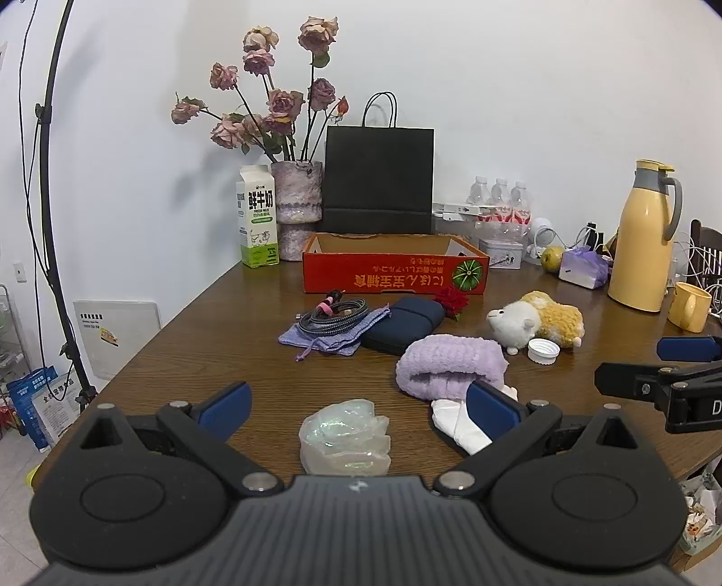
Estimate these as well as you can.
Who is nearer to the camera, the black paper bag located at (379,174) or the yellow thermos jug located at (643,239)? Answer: yellow thermos jug
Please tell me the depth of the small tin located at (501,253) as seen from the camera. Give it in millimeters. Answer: 774
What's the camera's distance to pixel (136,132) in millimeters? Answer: 760
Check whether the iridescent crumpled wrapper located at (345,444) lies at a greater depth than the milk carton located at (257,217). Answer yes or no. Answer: no
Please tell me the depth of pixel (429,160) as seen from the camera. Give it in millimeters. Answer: 715
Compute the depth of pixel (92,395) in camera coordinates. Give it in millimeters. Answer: 643
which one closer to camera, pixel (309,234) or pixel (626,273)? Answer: pixel (626,273)
